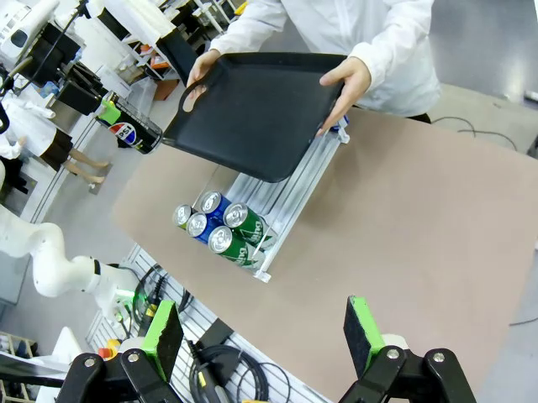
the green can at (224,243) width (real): 4.6 centimetres
